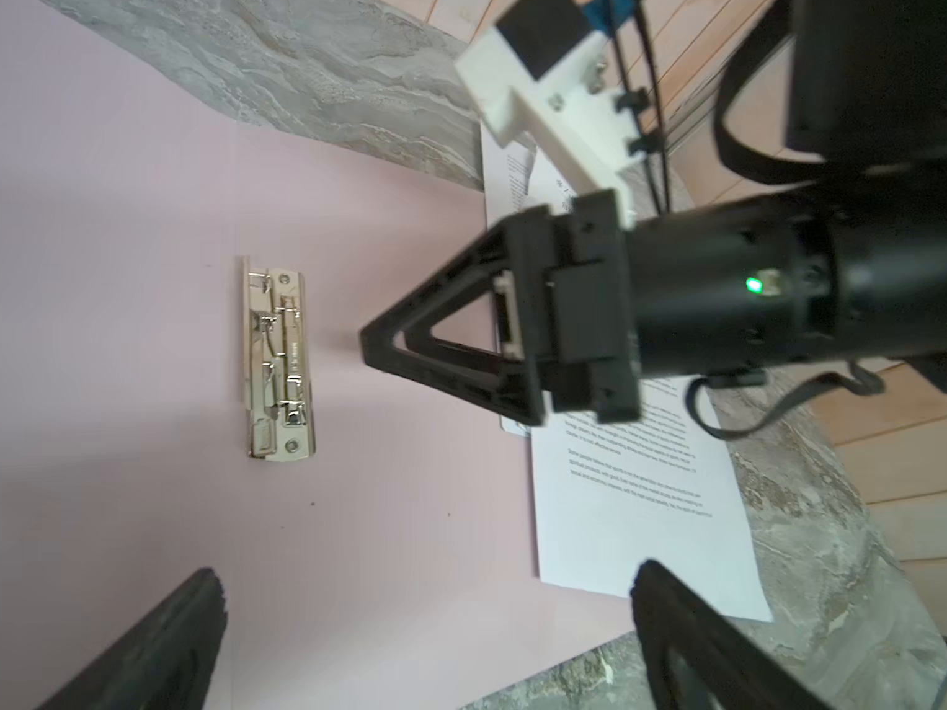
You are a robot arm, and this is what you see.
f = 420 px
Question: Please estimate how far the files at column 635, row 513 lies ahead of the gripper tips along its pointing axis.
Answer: Roughly 0.145 meters.

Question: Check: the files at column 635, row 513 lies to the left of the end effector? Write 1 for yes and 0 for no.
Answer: 0

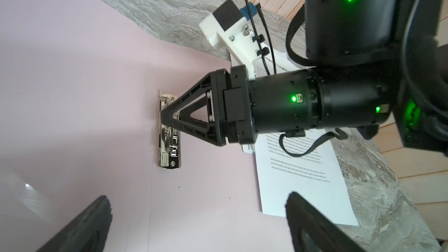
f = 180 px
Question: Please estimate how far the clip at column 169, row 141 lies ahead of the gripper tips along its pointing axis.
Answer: Roughly 0.118 meters.

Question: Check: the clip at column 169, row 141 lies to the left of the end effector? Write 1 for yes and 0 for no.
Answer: 1

